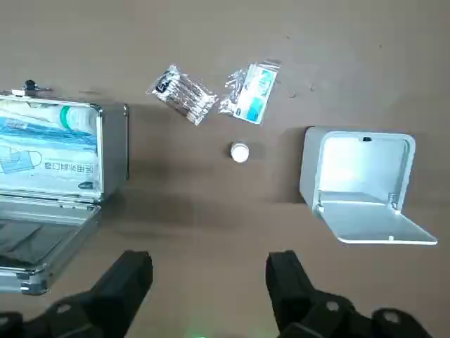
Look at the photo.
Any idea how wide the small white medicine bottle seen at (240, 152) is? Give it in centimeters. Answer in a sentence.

Side to side, the width of the small white medicine bottle seen at (240, 152) is about 3.4 cm.

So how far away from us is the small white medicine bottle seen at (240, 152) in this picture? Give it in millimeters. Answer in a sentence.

Seen from the camera, the small white medicine bottle seen at (240, 152) lies at a depth of 491 mm.

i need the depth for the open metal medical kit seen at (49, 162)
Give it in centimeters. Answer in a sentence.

Along the camera's viewing axis, the open metal medical kit seen at (49, 162) is 49.7 cm out.

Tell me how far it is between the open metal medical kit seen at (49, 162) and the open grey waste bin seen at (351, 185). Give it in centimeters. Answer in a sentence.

From the open metal medical kit seen at (49, 162) to the open grey waste bin seen at (351, 185) it is 58.4 cm.

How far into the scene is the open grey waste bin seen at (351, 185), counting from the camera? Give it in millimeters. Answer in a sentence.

The distance between the lens and the open grey waste bin seen at (351, 185) is 549 mm.

